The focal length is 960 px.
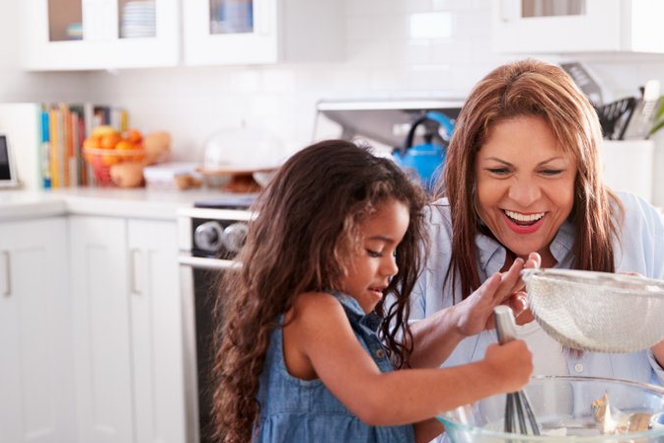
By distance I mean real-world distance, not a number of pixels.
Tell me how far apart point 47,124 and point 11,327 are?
97 cm

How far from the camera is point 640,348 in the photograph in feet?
3.60

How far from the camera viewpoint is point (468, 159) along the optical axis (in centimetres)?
157

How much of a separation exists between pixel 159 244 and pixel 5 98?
4.29 ft

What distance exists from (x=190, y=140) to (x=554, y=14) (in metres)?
1.74

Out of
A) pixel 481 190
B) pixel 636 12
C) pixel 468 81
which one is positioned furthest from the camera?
pixel 468 81

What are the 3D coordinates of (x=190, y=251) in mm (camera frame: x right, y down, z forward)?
(-423, 89, 2911)

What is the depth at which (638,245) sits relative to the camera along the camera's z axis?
1.62 meters

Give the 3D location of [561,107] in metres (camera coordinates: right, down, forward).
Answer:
(0.36, -0.18, 1.50)

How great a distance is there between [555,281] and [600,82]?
188cm

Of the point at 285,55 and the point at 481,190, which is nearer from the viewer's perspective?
the point at 481,190

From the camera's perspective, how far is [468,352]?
1.59 meters

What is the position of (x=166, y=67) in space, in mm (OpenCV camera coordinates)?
(-650, -604, 3831)

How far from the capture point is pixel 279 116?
3.55 m

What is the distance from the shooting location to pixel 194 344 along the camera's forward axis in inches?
115

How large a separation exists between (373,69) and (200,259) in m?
0.93

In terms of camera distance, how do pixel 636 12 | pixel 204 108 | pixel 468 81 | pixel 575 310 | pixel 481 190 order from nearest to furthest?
pixel 575 310
pixel 481 190
pixel 636 12
pixel 468 81
pixel 204 108

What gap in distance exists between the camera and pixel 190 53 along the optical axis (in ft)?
11.1

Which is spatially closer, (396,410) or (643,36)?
(396,410)

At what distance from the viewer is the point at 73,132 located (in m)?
3.89

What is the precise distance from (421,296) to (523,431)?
59 cm

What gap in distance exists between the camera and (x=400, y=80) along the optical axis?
3.23 metres

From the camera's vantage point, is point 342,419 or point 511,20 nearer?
point 342,419
